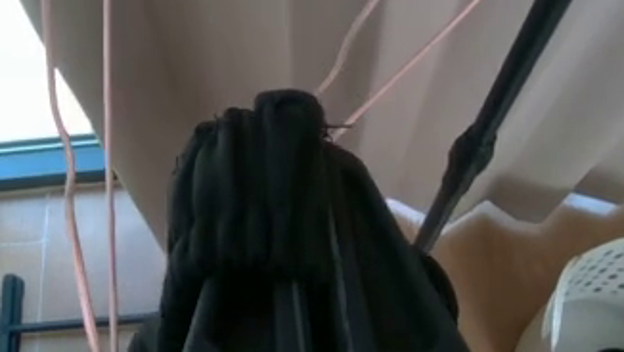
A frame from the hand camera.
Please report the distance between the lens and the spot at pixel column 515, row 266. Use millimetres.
1404 mm
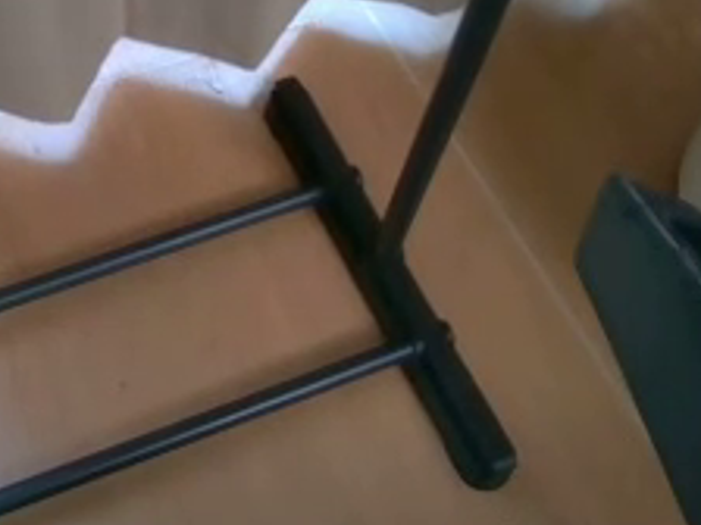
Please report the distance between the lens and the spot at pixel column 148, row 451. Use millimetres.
813 mm
